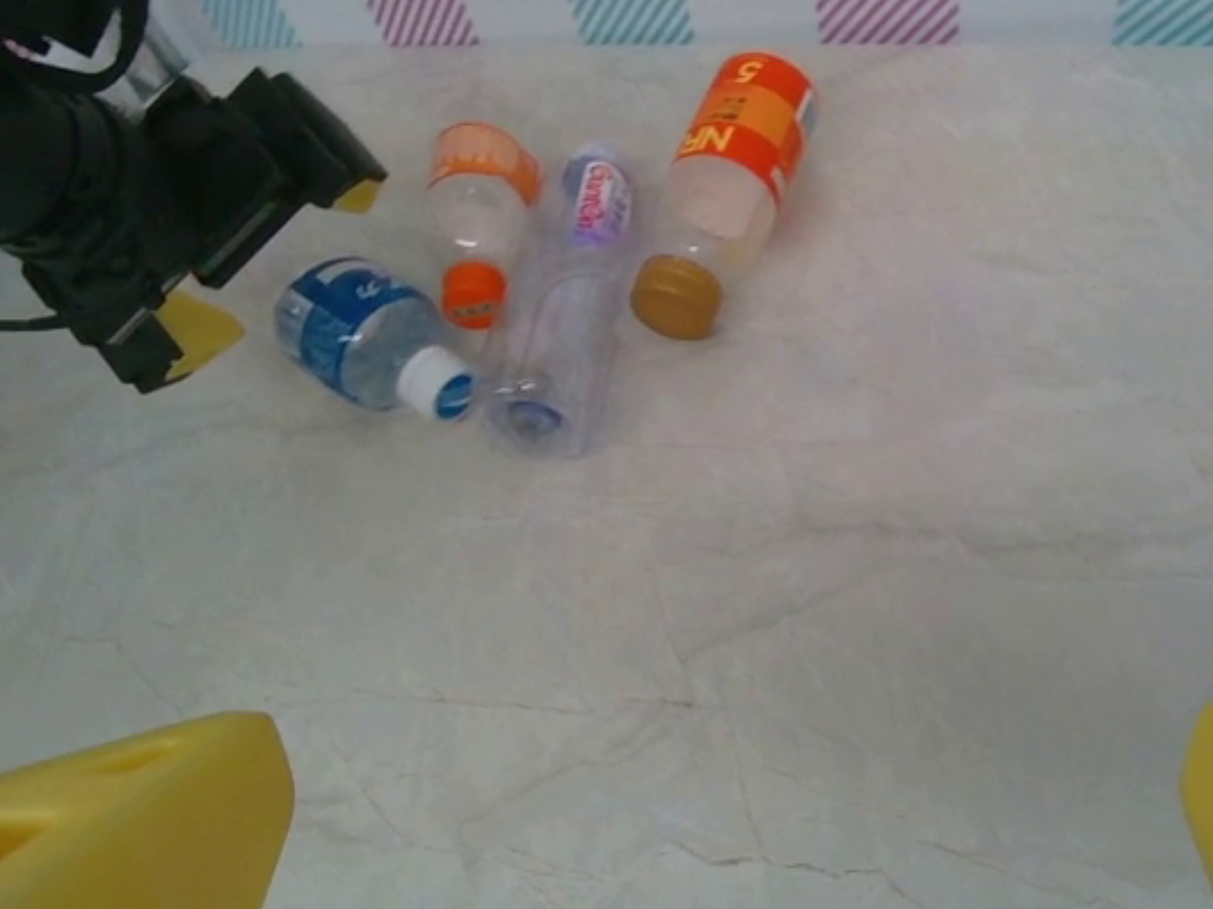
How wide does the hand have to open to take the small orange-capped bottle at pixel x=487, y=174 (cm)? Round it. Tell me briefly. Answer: 4cm, roughly.
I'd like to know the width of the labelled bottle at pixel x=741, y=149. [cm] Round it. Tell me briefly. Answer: Close to 5cm.
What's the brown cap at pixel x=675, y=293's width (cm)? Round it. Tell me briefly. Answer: Roughly 4cm.
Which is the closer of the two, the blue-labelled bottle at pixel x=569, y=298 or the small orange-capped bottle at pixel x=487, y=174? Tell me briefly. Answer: I'd say the blue-labelled bottle.
